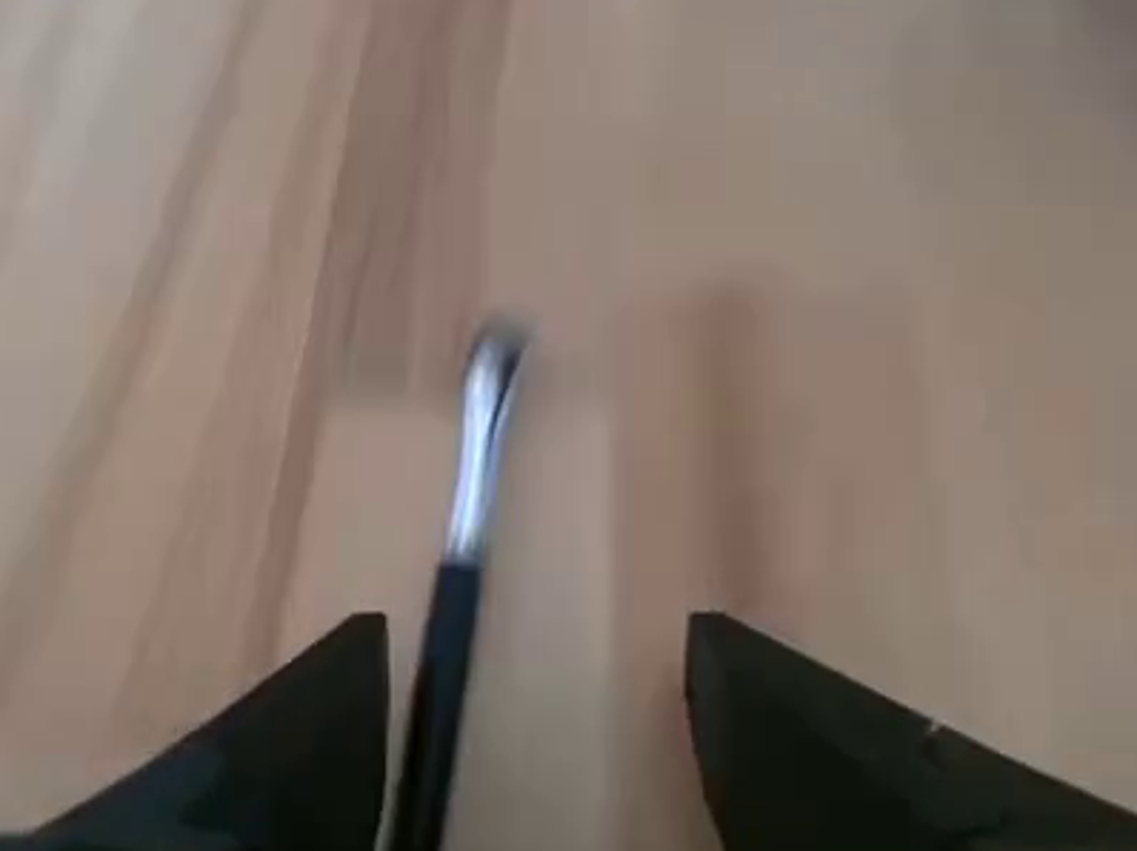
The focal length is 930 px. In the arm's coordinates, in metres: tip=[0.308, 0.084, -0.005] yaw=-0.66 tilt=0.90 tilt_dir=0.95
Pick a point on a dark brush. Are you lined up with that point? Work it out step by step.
Dark brush: at (447, 663)
Where the gripper would land if lowered vertically: (542, 684)
Gap right in the image ≈ -0.011 m
Gap up in the image ≈ 0.001 m
Image right, in the arm's axes = (cos(yaw), sin(yaw)) = (cos(-0.66), sin(-0.66)) = (0.790, -0.613)
Image up, in the arm's axes = (-sin(yaw), cos(yaw)) = (0.613, 0.790)
Move = gap right · image right + gap up · image up = -0.011 · (0.790, -0.613) + 0.001 · (0.613, 0.790) = (-0.008, 0.008) m
New position = tip + move = (0.308, 0.084) + (-0.008, 0.008) = (0.300, 0.092) m
Length of the move = √((-0.008)² + 0.008²) = 0.011 m
Lined up (within 0.02 m)? 0.011 < 0.02, so yes
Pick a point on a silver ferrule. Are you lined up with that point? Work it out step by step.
Silver ferrule: at (478, 475)
Where the gripper would land if lowered vertically: (542, 684)
Gap right in the image ≈ -0.007 m
Gap up in the image ≈ 0.030 m
Image right, in the arm's axes = (cos(yaw), sin(yaw)) = (cos(-0.66), sin(-0.66)) = (0.790, -0.613)
Image up, in the arm's axes = (-sin(yaw), cos(yaw)) = (0.613, 0.790)
Move = gap right · image right + gap up · image up = -0.007 · (0.790, -0.613) + 0.030 · (0.613, 0.790) = (0.013, 0.028) m
New position = tip + move = (0.308, 0.084) + (0.013, 0.028) = (0.321, 0.112) m
Length of the move = √(0.013² + 0.028²) = 0.031 m
Lined up (within 0.02 m)? 0.031 ≥ 0.02, so no
